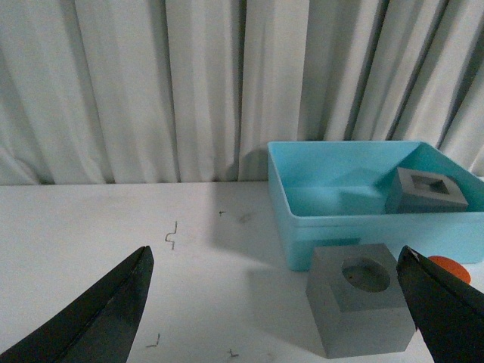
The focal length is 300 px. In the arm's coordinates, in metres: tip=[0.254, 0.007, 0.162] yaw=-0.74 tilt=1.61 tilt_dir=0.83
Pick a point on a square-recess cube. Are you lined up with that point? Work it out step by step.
Square-recess cube: pixel (417, 192)
Where the gripper would land if lowered vertically: below the image
Offset right in the image ≈ 0.269 m
Offset up in the image ≈ 0.325 m
Image right, in the arm's axes = (cos(yaw), sin(yaw)) = (cos(-0.74), sin(-0.74)) = (0.738, -0.674)
Image up, in the arm's axes = (-sin(yaw), cos(yaw)) = (0.674, 0.738)
Move = offset right × image right + offset up × image up = 0.269 × (0.738, -0.674) + 0.325 × (0.674, 0.738) = (0.418, 0.059) m
New position = tip + move = (0.254, 0.007) + (0.418, 0.059) = (0.672, 0.066) m
Distance to move = √(0.418² + 0.059²) = 0.422 m
Lined up (within 0.02 m)? 0.422 ≥ 0.02, so no
